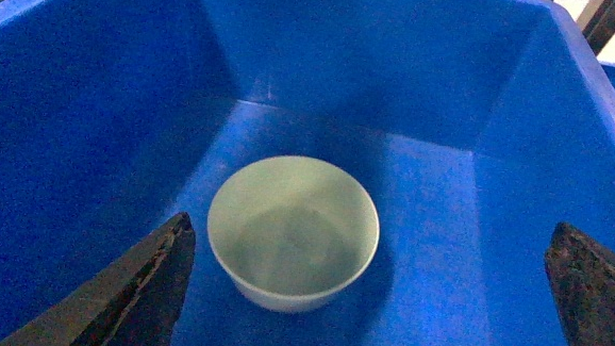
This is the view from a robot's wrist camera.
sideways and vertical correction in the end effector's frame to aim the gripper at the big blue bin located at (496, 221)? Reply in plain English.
The gripper should go 12.2 cm to the right and 17.2 cm down.
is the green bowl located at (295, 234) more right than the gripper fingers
No
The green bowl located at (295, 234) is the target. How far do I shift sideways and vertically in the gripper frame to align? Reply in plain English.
Aligning the claw with the green bowl located at (295, 234) in the gripper's own frame takes 4.4 cm to the left and 17.6 cm down.
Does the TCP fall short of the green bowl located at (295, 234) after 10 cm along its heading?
Yes
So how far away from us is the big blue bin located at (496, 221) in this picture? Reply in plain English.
Depth: 35.4 cm.
